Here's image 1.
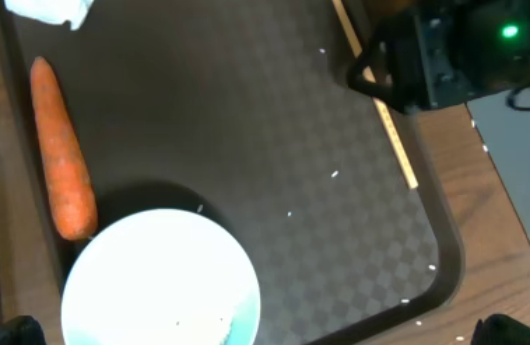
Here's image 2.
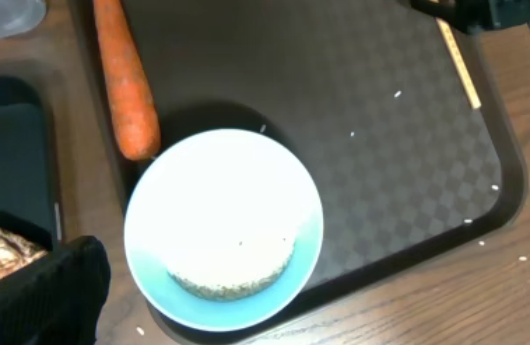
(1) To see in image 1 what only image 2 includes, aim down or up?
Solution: down
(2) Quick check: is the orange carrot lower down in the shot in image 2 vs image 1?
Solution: no
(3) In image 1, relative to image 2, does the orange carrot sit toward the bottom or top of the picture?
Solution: bottom
